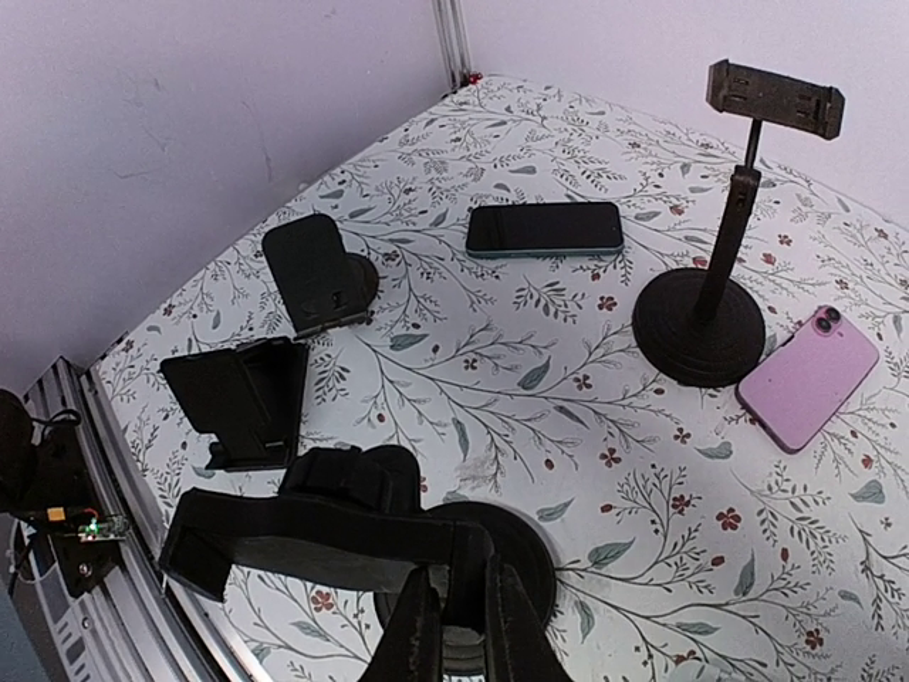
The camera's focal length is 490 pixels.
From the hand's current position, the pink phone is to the right.
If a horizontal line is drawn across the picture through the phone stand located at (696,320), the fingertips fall below it.
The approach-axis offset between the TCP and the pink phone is 0.19m.
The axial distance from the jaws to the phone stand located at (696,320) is 0.25m.
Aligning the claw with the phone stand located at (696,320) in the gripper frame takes 0.19m to the right and 0.05m down.
